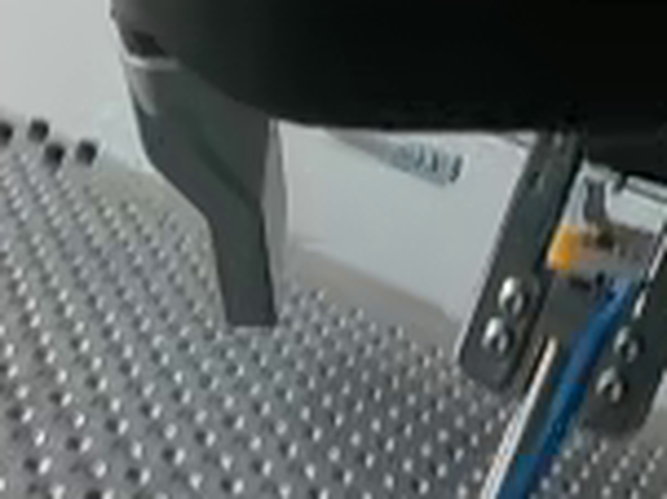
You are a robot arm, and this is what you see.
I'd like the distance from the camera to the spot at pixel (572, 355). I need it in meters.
Estimated at 0.207 meters.
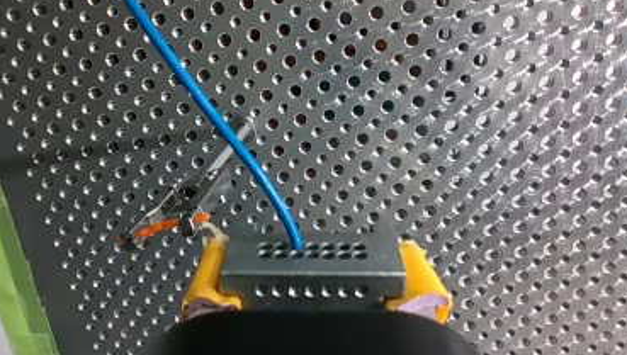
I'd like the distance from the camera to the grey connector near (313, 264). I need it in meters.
Estimated at 0.103 meters.
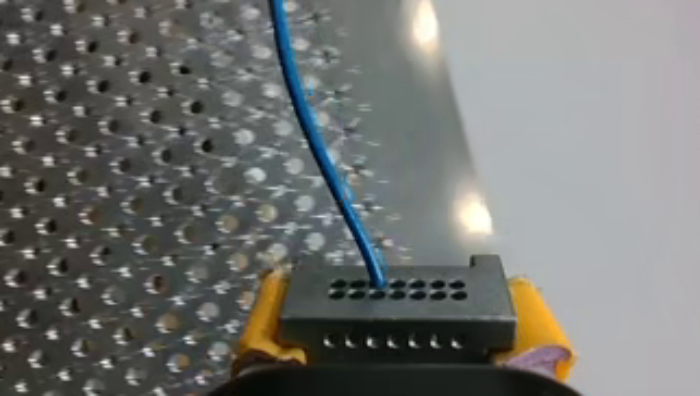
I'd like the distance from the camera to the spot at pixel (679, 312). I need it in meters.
Estimated at 0.352 meters.
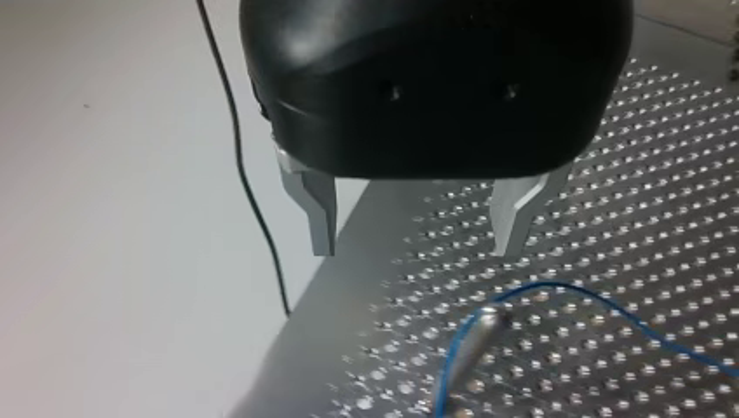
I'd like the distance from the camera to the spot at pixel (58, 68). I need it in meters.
Estimated at 0.470 meters.
